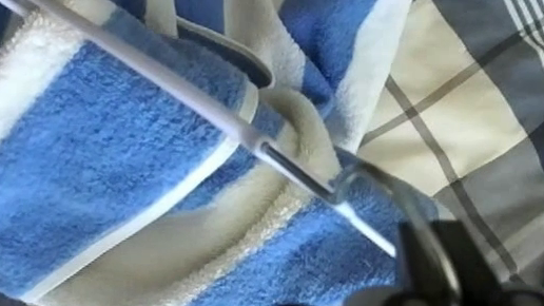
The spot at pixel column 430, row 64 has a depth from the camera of sixty-eight centimetres.
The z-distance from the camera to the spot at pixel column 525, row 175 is seventy centimetres.
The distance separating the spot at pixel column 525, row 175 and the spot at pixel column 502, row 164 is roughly three centimetres.
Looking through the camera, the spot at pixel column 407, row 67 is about sixty-seven centimetres away.
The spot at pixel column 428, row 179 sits sixty-seven centimetres from the camera.
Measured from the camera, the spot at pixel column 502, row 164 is seventy centimetres away.
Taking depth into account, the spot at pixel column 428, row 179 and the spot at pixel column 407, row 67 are ten centimetres apart.
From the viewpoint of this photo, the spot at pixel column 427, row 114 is sixty-seven centimetres away.
